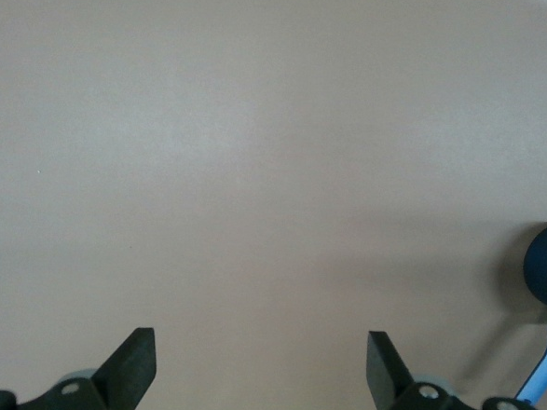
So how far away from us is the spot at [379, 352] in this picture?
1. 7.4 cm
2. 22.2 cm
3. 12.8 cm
3. 12.8 cm

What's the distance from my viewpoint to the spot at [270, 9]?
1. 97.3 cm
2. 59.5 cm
2. 59.5 cm

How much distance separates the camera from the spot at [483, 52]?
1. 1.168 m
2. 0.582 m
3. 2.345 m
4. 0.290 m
2. 0.582 m

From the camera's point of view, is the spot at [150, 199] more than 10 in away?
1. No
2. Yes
2. Yes

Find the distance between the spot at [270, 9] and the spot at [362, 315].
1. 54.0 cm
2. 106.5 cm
1. 54.0 cm

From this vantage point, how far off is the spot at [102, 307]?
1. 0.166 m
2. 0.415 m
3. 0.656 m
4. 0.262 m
3. 0.656 m

